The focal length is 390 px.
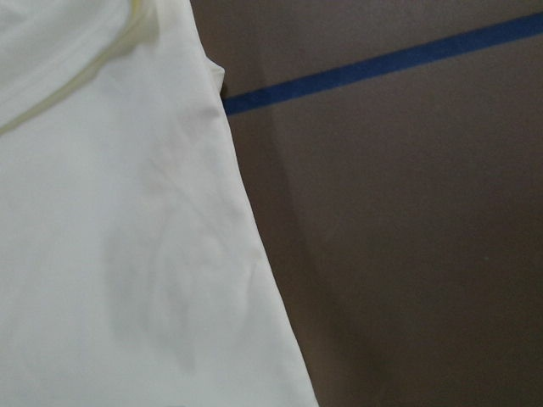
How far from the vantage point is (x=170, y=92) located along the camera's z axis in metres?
0.21

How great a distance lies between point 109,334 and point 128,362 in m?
0.02

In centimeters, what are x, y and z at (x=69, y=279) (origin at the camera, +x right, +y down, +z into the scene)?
(-11.5, 4.4, 22.1)

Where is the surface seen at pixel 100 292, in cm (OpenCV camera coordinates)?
(-9.4, 4.9, 21.5)

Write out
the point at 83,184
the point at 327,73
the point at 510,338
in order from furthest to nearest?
the point at 83,184 → the point at 327,73 → the point at 510,338

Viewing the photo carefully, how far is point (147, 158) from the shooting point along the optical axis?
213 millimetres

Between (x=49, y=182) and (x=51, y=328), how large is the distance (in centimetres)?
8.4

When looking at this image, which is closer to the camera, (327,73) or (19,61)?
(327,73)

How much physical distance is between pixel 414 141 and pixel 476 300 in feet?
0.26

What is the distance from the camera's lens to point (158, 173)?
21.1cm

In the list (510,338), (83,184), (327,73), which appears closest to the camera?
(510,338)

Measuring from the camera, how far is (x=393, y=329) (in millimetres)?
185

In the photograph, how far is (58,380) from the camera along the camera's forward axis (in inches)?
8.64

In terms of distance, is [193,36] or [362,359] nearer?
[362,359]

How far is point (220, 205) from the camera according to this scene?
7.94 inches

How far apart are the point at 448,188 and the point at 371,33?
8.6 cm

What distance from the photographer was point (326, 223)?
0.20 metres

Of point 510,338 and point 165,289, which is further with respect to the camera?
point 165,289

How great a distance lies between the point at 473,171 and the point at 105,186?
19.0cm

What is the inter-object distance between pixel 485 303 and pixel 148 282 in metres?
0.17

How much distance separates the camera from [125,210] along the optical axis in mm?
216

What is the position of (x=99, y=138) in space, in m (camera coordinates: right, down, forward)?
(-0.099, -0.036, 0.224)

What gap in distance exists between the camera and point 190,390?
200mm
